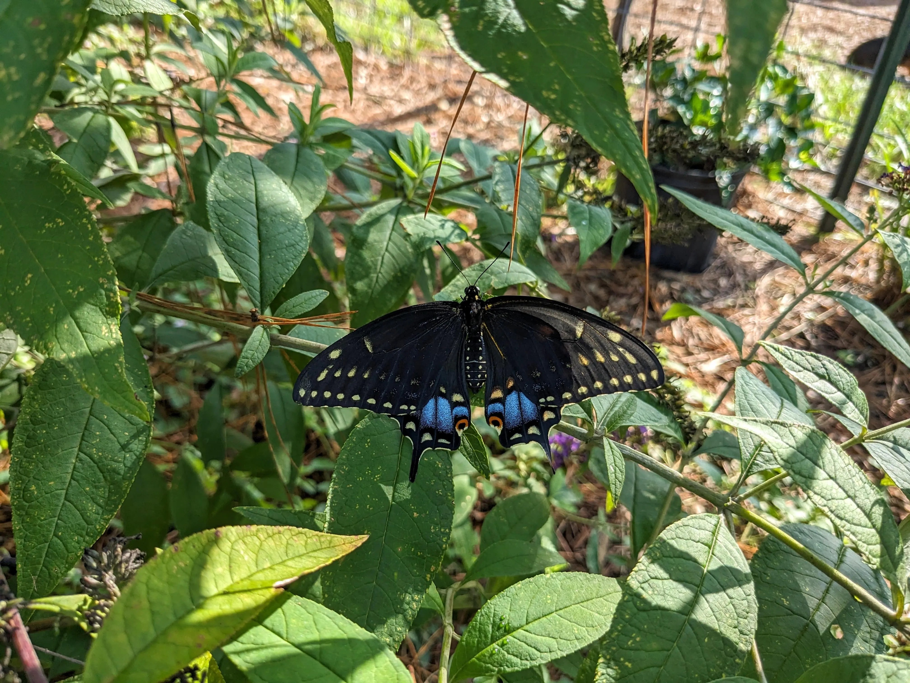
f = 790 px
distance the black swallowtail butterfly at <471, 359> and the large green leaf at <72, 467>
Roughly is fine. 0.11 m
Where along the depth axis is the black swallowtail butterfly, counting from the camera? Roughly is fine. 0.24 m
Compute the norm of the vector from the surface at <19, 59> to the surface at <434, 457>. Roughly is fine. 0.12 m
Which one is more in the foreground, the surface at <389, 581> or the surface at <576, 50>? the surface at <576, 50>
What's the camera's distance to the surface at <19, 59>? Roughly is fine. 0.09 m
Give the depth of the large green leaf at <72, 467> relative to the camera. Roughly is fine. 0.16 m
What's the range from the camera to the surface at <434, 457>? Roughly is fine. 0.18 m
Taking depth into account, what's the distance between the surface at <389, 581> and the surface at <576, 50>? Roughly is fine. 0.11 m
